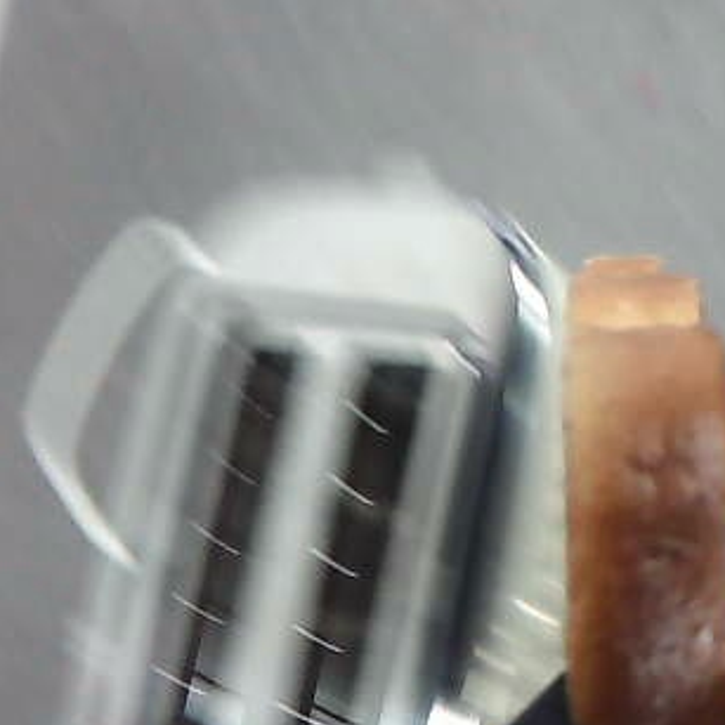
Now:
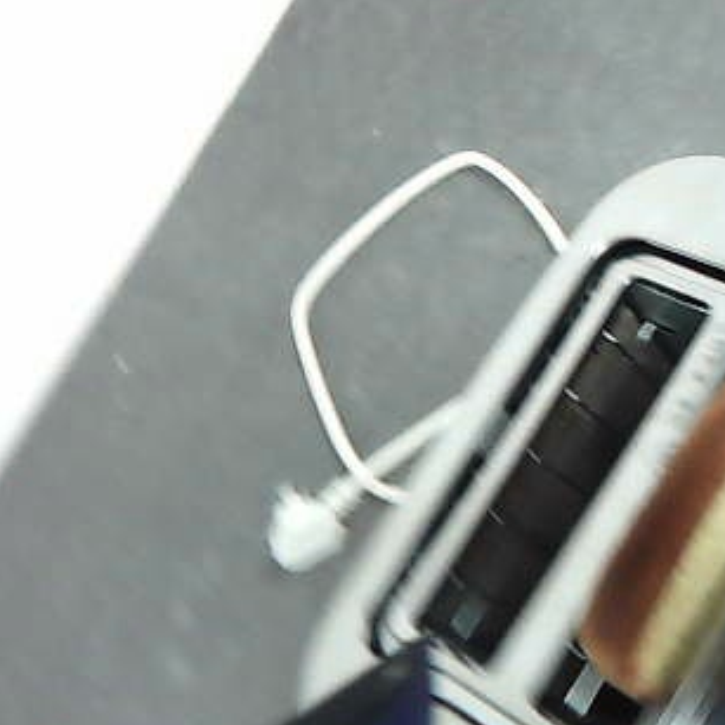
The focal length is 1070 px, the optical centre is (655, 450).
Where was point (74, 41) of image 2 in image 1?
out of view
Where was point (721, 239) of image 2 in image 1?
[291, 275]
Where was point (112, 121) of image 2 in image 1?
out of view
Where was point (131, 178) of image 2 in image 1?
out of view
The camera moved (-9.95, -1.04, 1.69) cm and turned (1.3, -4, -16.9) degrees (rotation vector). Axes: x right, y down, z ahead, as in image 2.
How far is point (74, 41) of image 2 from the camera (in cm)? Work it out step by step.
Same point in image 1: out of view, so can't triangulate
Depth ≈ 65.1 cm
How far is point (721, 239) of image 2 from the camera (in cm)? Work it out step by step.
Same point in image 1: (291, 275)
Lens distortion: small
Corrected for the turn = (291, 275) rotated by (-1.3, 4, 16.9) degrees = (434, 218)
Shift in x = 434 − 721 = -287 px
Pixels from centre = 434 − 655 = -221 px
Depth = (focal length × move right − pixels from centre × move ahead) ÷ shift = (1070 × (-9.95) − (-221) × 1.69) ÷ (-287) = (-10646.5 − (-373.49)) ÷ (-287) = -10273.01 ÷ (-287) = 35.8 cm
